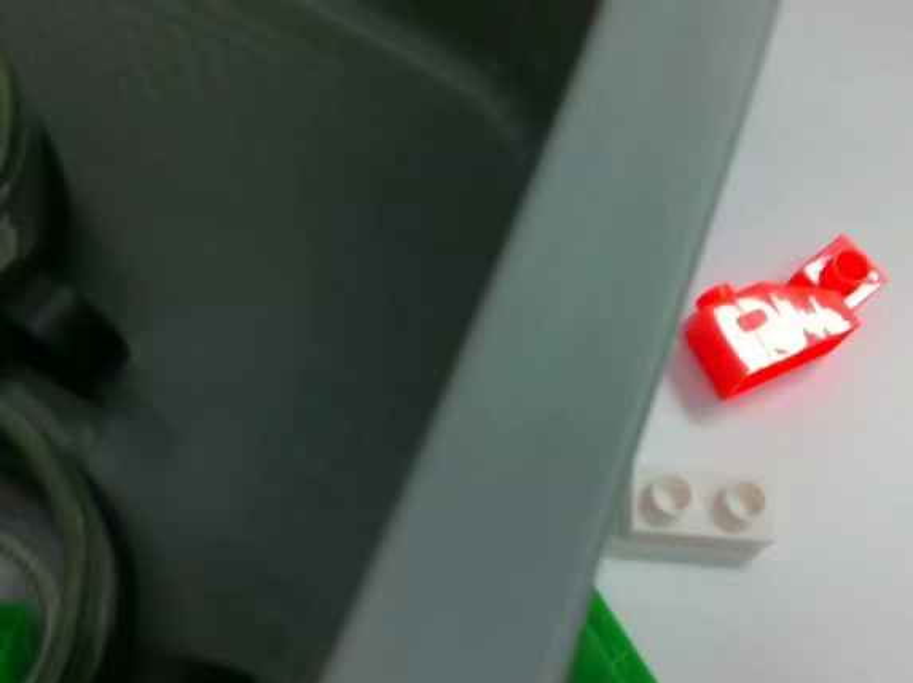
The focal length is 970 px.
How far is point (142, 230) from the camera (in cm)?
22.1
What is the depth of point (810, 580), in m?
0.214
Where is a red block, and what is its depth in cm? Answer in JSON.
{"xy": [756, 333], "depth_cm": 22.0}
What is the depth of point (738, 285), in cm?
23.8
